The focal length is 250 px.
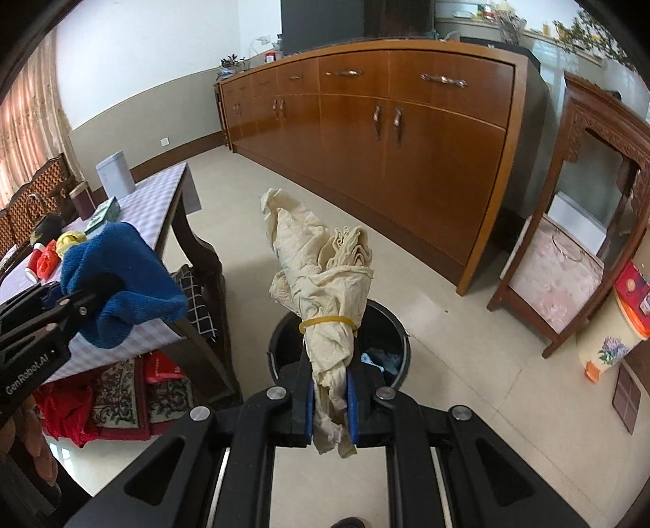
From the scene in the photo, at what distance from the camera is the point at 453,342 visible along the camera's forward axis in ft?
2.131

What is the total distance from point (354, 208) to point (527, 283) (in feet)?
2.499

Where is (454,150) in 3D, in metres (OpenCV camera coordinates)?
(0.344, -0.349, 0.545)

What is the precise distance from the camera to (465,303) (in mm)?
745

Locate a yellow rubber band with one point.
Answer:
(327,320)

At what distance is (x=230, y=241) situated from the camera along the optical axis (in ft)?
3.400

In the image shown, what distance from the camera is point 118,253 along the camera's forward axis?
0.119m

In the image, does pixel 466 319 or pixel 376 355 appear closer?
pixel 376 355

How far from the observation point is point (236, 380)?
1.826ft

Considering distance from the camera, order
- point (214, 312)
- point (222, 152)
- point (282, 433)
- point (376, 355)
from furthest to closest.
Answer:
1. point (222, 152)
2. point (214, 312)
3. point (376, 355)
4. point (282, 433)

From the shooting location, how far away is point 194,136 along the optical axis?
2.120 m

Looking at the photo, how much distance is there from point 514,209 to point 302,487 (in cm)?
107.4

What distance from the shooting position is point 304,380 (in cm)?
8.7

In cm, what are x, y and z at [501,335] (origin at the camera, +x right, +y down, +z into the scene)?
(55.8, 17.8, 64.2)

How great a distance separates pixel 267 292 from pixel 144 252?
0.691m

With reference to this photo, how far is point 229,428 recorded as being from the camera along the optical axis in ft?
0.206

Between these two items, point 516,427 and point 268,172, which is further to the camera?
point 268,172

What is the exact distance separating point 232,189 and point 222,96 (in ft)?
3.729
